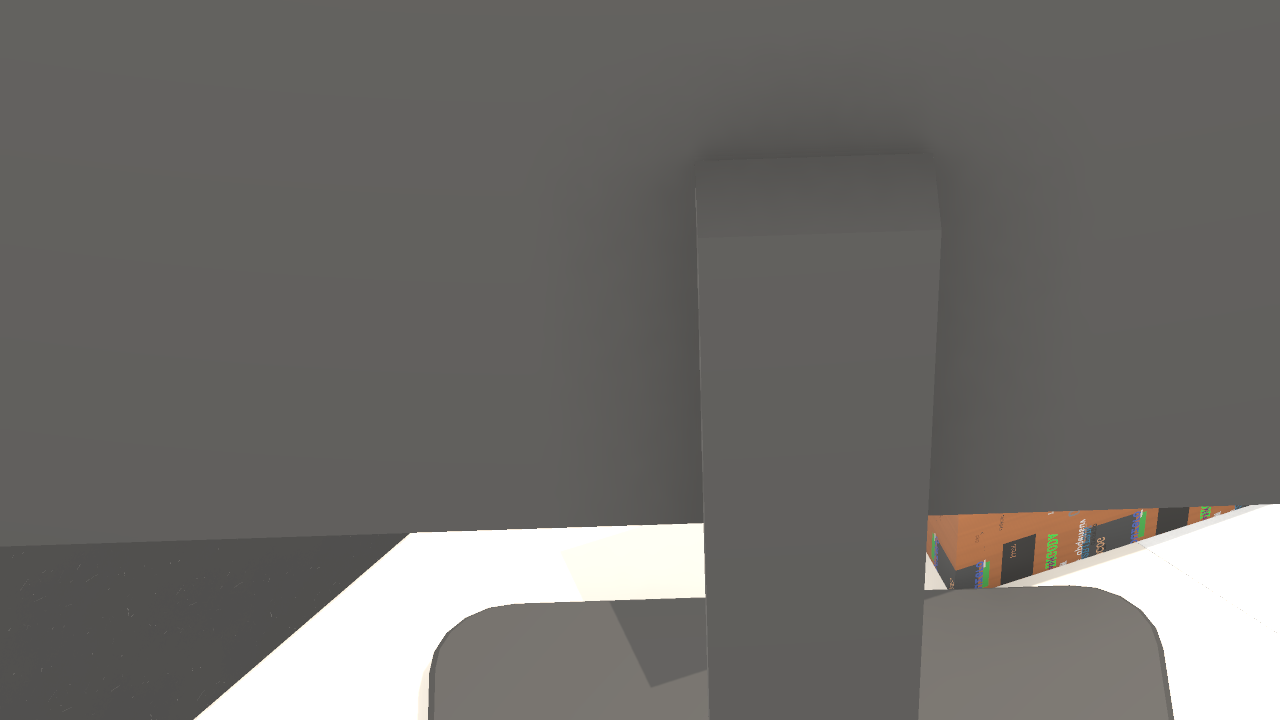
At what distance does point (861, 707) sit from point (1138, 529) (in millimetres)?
193

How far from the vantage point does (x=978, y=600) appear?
106.8 centimetres

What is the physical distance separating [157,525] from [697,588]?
0.231 m

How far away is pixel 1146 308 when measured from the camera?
33.64 inches

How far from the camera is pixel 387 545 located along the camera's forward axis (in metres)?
1.565

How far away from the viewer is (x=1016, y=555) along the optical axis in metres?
1.075

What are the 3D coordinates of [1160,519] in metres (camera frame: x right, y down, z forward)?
(0.161, 0.049, 1.089)

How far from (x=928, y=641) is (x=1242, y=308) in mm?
232

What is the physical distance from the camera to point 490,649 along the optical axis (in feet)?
3.479

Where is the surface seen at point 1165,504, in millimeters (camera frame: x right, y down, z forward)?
(135, 37, 909)

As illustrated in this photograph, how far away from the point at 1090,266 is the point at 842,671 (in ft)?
0.449

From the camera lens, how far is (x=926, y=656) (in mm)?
1054

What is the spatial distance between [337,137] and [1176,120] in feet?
0.631

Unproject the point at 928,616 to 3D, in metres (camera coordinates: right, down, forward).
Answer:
(0.087, 0.077, 1.064)

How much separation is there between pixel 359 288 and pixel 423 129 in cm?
5.5

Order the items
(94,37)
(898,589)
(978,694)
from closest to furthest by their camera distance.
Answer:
(94,37)
(898,589)
(978,694)

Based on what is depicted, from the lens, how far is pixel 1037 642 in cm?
105.6

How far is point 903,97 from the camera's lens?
0.802m

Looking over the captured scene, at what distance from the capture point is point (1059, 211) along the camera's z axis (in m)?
0.830

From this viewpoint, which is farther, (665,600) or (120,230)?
(665,600)

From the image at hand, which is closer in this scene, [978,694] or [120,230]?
[120,230]

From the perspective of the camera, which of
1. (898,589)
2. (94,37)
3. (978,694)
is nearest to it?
(94,37)

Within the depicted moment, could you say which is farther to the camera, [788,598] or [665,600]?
[665,600]
